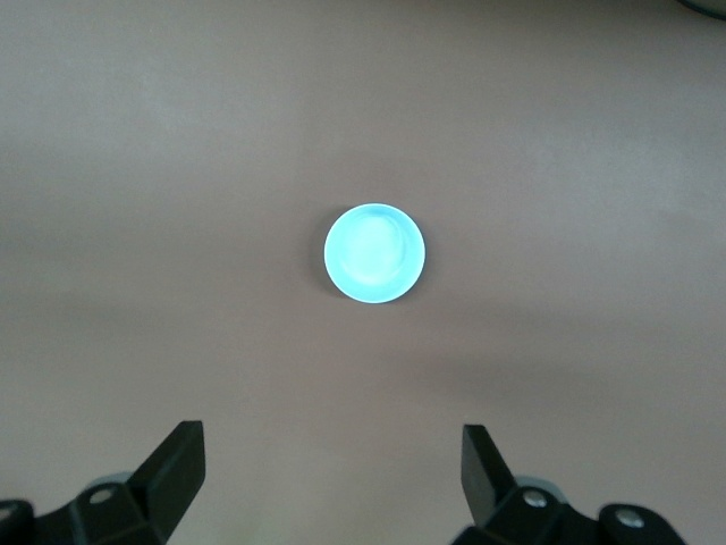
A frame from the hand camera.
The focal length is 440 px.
- Not the length, the width: how wide is the blue bowl? I need it in inches. Digits only.
= 4.7
- Find the distance between the blue bowl and the camera. I need it in inches. Digits only.
= 22.1
